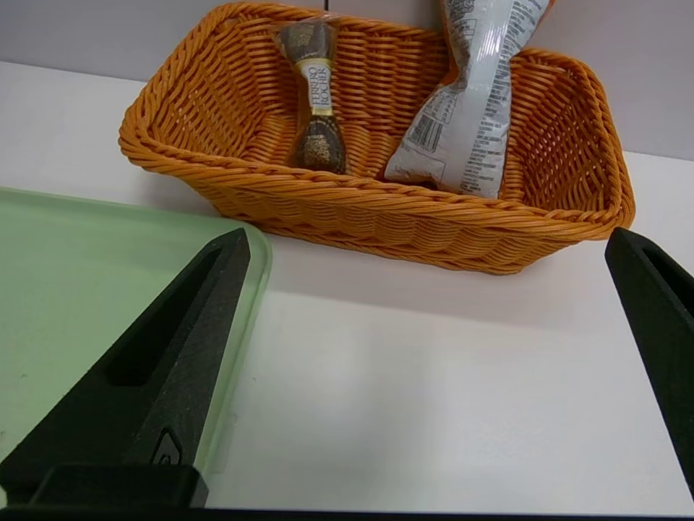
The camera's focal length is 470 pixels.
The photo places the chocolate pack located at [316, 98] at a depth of 331 mm.
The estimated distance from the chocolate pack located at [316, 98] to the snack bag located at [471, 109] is 108 mm.
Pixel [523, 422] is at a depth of 262 mm.
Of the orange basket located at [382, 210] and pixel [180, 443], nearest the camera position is pixel [180, 443].
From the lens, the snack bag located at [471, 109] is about 295 mm away.
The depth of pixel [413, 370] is 281 mm.
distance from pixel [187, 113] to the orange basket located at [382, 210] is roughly 158 mm
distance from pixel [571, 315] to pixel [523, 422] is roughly 93 mm
